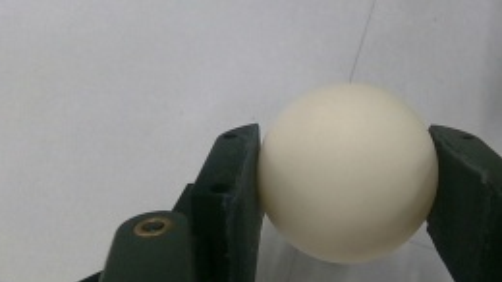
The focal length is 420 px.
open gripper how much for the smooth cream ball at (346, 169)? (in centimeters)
3.4 cm
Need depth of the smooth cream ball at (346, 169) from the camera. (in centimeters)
7.1 cm
